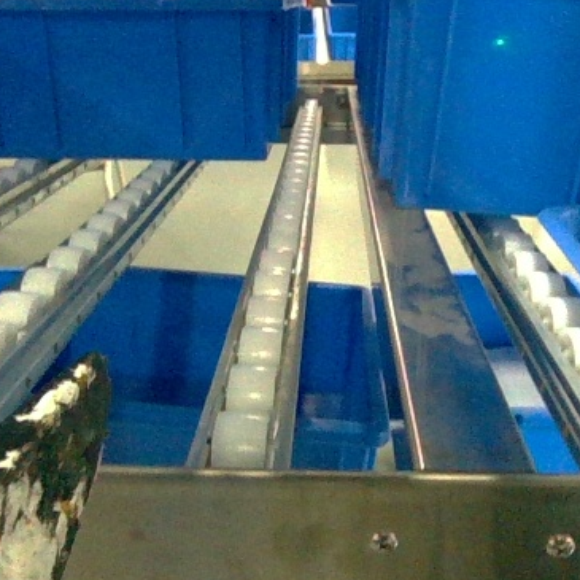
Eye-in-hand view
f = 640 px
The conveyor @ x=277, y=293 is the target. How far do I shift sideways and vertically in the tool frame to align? 3.3 centimeters to the left / 16.9 centimeters down.
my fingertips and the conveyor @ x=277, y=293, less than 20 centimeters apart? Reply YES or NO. NO.
